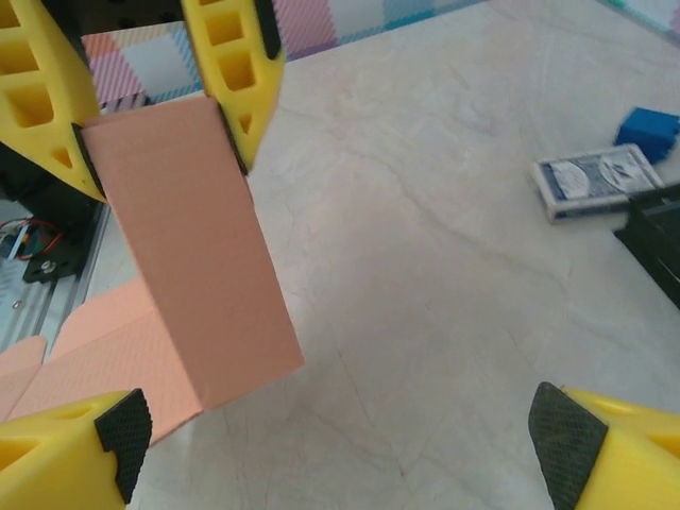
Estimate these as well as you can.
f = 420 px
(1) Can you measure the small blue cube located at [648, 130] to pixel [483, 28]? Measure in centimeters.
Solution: Straight line: 33.5 cm.
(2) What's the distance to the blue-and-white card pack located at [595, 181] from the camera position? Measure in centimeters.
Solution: The camera is 35.5 cm from the blue-and-white card pack located at [595, 181].
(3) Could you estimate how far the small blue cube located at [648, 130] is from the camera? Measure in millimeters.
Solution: Depth: 361 mm.
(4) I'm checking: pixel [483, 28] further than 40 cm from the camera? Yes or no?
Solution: Yes.
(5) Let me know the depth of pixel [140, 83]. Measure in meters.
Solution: The camera is 0.723 m from pixel [140, 83].
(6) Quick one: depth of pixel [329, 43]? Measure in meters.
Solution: Looks like 0.721 m.
